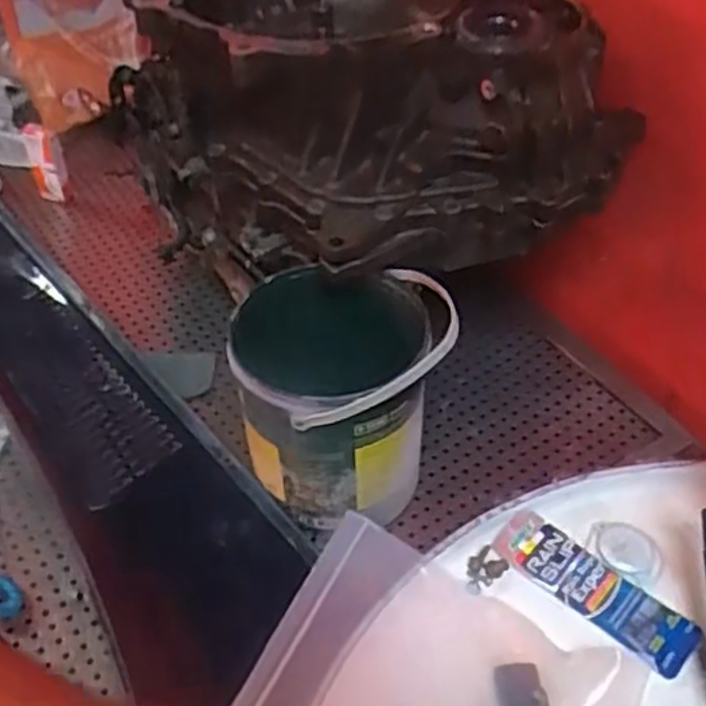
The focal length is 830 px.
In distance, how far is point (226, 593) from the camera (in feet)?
2.48

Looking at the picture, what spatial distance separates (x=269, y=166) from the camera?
0.81 metres

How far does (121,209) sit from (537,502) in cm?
86.7

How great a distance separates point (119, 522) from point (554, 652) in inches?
17.86

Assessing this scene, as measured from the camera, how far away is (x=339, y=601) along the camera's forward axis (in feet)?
1.58

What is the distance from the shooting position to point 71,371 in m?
0.94

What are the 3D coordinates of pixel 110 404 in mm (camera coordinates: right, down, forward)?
(-260, 55, 887)

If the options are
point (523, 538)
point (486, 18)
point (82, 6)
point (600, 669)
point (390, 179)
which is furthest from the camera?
point (82, 6)

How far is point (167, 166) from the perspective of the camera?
1017 millimetres

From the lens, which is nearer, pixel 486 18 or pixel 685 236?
pixel 486 18

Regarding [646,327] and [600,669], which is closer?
[600,669]

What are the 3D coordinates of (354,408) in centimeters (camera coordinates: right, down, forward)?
(0.1, 4.4, 66.4)

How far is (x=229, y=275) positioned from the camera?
41.18 inches

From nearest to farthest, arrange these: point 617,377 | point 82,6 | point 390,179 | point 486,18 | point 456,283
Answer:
point 390,179, point 486,18, point 617,377, point 456,283, point 82,6

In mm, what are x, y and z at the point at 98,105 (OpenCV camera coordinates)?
(-435, -422, 1435)

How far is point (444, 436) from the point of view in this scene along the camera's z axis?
0.91 meters

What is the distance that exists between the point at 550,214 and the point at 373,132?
0.18 metres

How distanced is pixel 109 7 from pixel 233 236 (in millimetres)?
855

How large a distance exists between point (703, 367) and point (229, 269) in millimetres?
595

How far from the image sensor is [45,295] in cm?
100.6

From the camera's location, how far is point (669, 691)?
46.9 cm

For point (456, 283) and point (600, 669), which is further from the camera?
point (456, 283)

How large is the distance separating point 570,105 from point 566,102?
21mm
